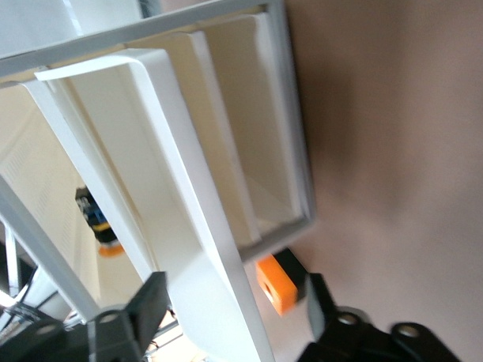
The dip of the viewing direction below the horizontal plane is 17°.
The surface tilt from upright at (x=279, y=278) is 2°.
